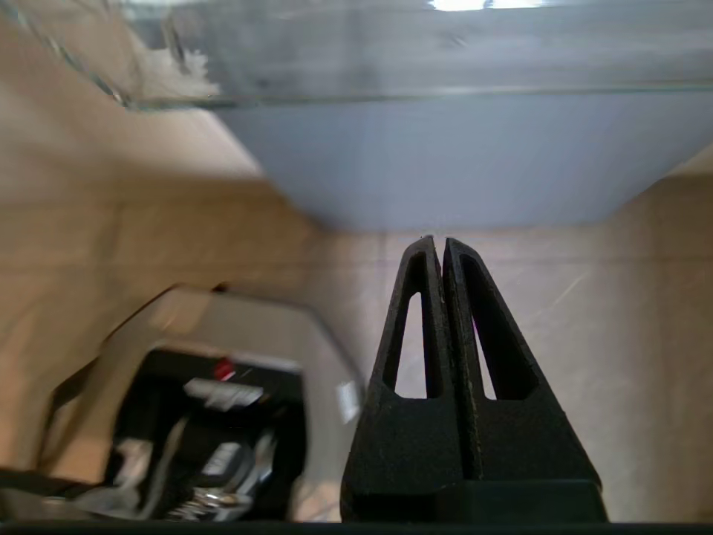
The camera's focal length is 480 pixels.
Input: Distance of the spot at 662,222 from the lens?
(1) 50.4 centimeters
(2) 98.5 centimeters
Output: (2)
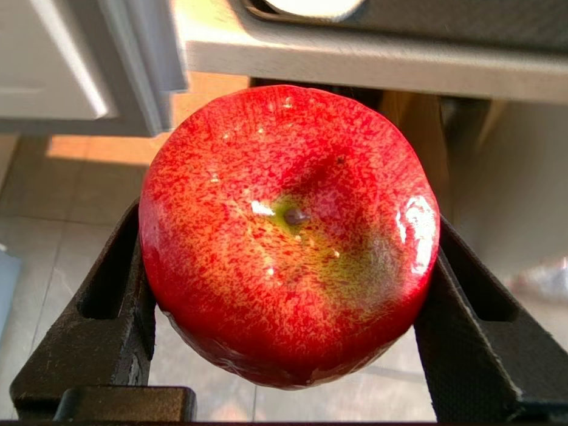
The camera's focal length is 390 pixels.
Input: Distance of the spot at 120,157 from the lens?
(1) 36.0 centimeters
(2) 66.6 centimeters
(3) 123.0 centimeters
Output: (3)
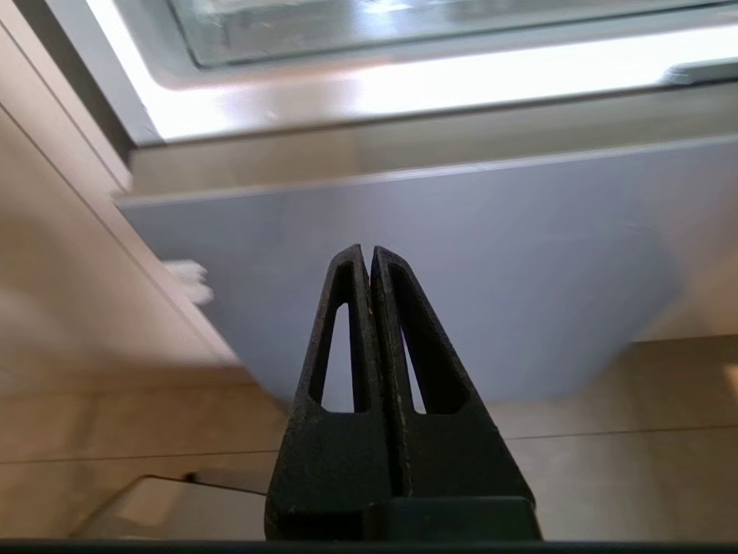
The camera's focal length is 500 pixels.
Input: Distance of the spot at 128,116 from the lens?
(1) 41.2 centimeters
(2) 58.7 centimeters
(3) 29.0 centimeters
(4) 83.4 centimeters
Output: (1)
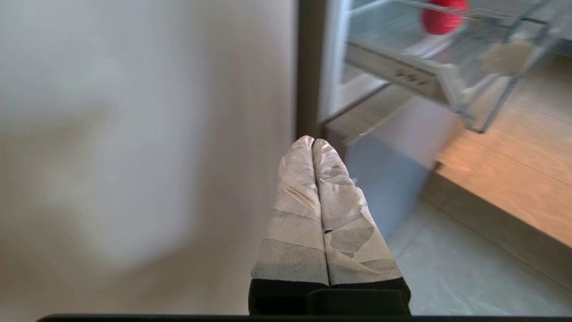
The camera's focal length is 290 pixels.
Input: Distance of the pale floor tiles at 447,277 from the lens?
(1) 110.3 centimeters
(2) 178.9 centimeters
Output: (1)
